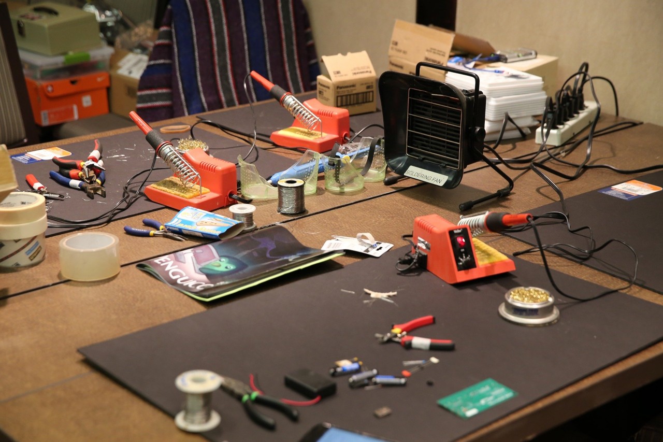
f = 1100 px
What's the camera depth reading for the plastic storage bin in meters?
About 3.81 meters
Answer this for the image: the point at (575, 352) closer to the camera than the black fan housing? (yes/no)
Yes
Estimate, in the real 3D scene, the distance from the black fan housing at (431, 126) to the plastic storage bin at (65, 63). [meters]
About 1.92 meters
Is the point at (566, 230) at less than 1.6 meters from the camera? (yes/no)
No
